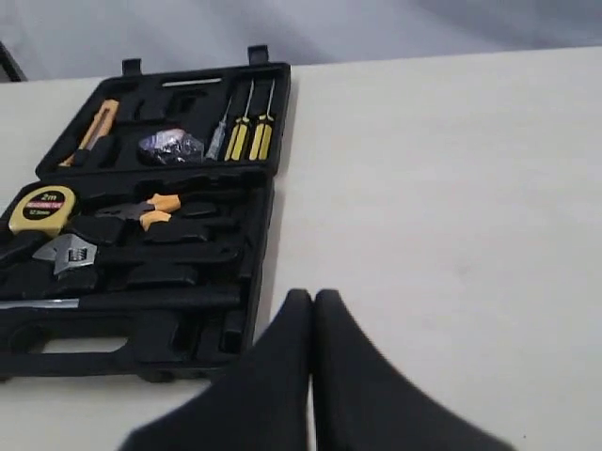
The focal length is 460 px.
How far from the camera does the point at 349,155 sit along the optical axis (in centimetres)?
51.3

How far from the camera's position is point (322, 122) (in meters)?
0.57

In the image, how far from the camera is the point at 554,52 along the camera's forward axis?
23.91 inches

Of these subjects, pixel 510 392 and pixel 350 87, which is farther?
pixel 350 87

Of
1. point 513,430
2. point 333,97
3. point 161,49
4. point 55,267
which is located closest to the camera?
point 513,430

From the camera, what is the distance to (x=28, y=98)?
709 mm

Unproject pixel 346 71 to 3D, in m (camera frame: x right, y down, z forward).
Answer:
(0.065, -0.190, 0.647)

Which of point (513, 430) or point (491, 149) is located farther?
point (491, 149)

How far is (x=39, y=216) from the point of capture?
44.9 cm

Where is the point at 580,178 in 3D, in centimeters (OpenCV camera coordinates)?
(26.4, -2.8, 44.0)

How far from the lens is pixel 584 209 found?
41.2 cm

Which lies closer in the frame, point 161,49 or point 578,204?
point 578,204

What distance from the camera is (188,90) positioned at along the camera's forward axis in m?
0.58

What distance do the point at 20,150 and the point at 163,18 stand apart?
13.60 inches

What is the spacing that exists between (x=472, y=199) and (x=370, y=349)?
0.39 m

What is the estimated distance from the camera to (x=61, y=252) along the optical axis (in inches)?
16.47

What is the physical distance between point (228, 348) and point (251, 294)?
44 millimetres

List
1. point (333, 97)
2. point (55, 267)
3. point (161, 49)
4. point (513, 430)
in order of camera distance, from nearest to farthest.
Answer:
point (513, 430) < point (55, 267) < point (333, 97) < point (161, 49)

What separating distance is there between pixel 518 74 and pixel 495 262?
1.009 feet

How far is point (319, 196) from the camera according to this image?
0.47 metres

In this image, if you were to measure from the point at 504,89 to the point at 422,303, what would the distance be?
1.073ft

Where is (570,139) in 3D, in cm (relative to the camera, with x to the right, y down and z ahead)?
(27.8, -7.1, 48.0)

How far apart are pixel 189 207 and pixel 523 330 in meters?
0.31
